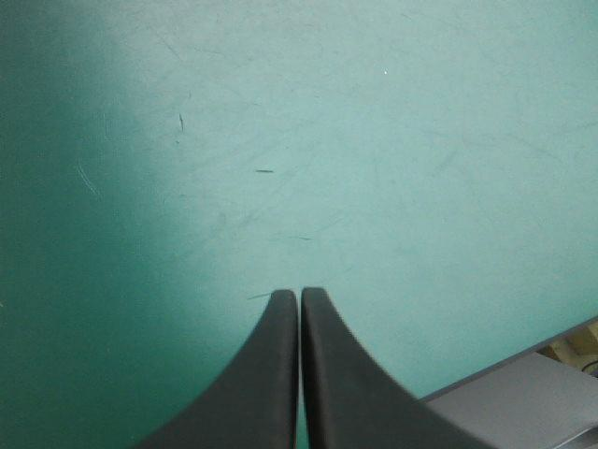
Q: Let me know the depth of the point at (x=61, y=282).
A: 8.3 inches
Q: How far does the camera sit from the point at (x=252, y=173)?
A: 9.4 inches
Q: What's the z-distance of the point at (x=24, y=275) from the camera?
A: 8.2 inches
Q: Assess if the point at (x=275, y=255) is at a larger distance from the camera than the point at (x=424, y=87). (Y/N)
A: N
